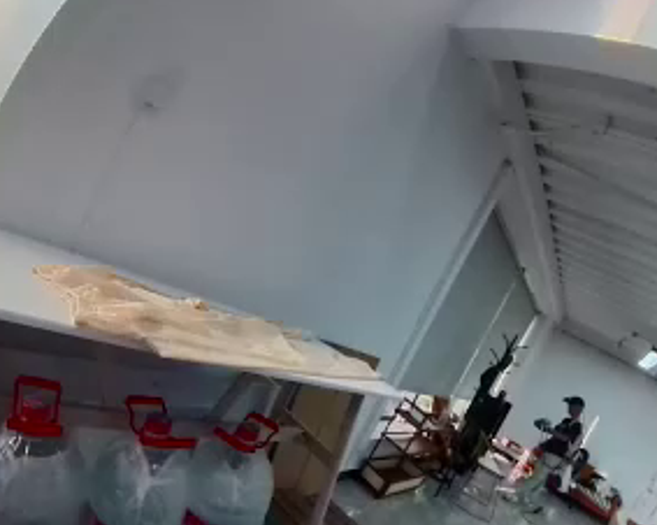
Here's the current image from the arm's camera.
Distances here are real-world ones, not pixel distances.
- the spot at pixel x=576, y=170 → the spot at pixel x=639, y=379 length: 393 centimeters
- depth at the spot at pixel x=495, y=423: 319 centimeters
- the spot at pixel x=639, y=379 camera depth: 371 centimeters
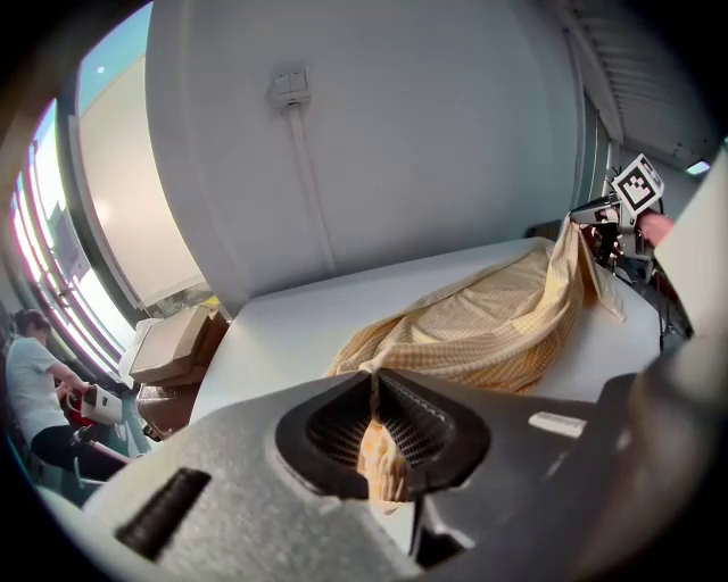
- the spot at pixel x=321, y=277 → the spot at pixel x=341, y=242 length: 13 centimeters
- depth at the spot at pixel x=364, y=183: 41 centimeters
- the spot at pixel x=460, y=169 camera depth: 45 centimeters
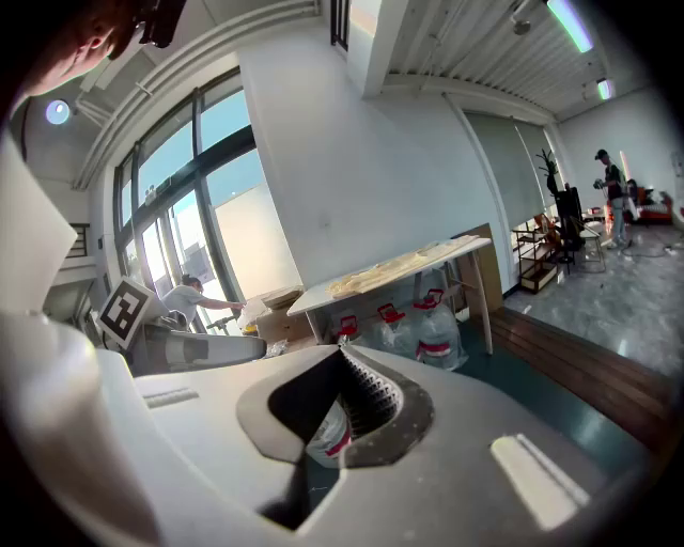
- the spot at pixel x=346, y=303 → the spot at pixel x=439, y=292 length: 64 centimeters
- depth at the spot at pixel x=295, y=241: 136 centimeters
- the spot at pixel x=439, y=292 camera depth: 91 centimeters
